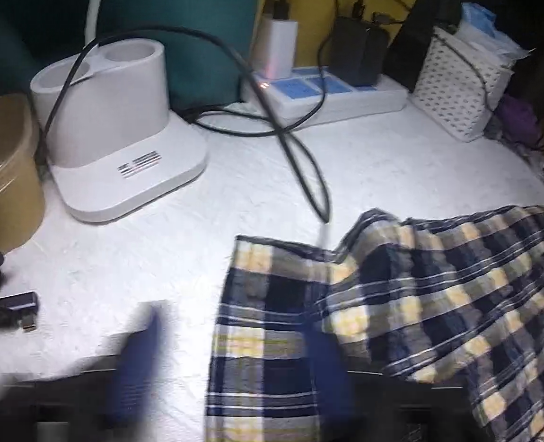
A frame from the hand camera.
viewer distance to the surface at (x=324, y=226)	16 cm
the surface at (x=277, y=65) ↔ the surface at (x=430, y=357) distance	22 cm
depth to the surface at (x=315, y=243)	15 cm
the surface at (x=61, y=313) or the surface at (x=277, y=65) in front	the surface at (x=61, y=313)
